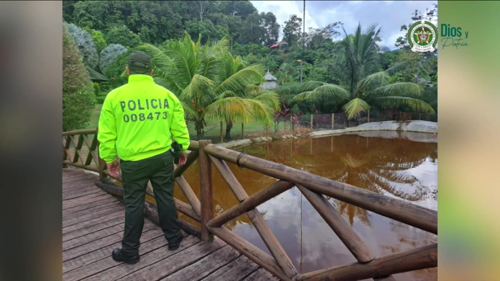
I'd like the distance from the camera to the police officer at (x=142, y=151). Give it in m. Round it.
Around 3.10 metres

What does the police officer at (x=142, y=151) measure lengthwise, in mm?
Around 1730 millimetres

